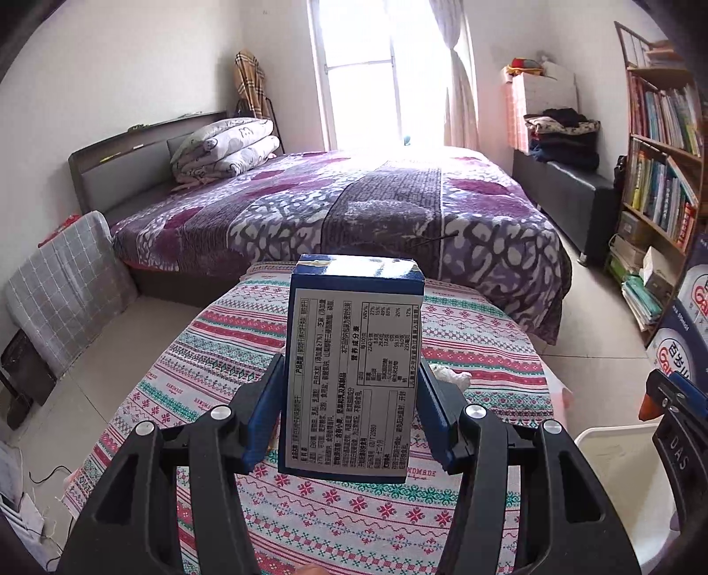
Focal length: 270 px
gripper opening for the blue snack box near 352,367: 53 millimeters.
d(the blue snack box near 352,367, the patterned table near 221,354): 350 millimeters.
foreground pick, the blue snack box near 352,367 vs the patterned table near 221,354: The blue snack box.
